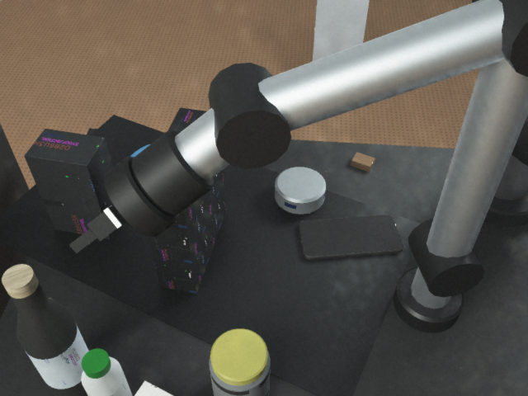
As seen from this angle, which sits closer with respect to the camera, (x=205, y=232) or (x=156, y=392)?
(x=156, y=392)

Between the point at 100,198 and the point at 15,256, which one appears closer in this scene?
the point at 100,198

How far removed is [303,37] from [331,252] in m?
2.161

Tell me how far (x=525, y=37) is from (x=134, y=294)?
0.604 meters

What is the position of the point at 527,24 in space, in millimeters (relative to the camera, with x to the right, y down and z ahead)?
(203, -133, 424)

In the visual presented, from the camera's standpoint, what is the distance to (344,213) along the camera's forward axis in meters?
0.914

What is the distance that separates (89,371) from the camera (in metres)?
0.606

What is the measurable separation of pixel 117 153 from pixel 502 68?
0.718 meters

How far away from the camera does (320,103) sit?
1.621 ft

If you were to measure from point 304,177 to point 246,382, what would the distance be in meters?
0.396

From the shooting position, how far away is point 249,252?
2.815 feet

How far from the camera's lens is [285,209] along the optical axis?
0.909 m

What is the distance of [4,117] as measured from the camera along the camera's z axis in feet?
7.734

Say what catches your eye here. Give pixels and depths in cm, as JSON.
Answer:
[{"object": "bottle", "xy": [47, 332], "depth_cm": 58.9}, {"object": "box", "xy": [70, 177], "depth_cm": 78.4}]

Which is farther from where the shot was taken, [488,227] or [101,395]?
[488,227]

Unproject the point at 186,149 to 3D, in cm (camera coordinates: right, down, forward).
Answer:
(-7.3, -4.6, 52.2)

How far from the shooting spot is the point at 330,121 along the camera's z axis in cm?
234.4

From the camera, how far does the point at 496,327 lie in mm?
770
